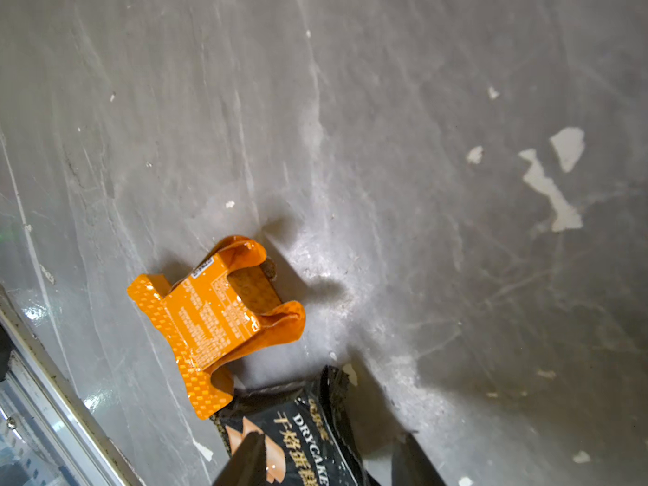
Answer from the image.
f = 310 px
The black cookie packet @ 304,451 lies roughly one inch from the fingertips.
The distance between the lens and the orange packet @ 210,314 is five inches.
